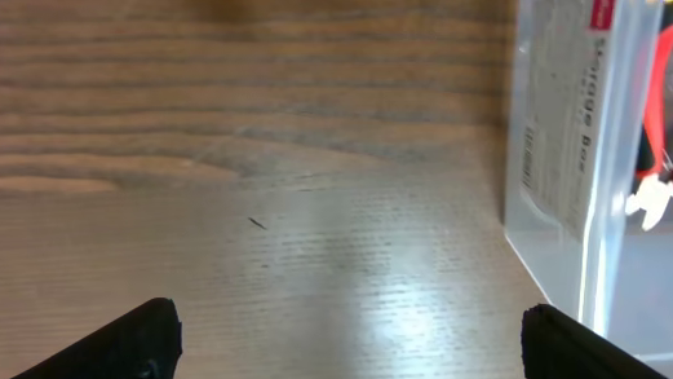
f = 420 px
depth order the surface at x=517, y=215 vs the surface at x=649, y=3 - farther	surface at x=517, y=215
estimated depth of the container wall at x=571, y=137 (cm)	13
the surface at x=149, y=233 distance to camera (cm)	22
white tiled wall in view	no
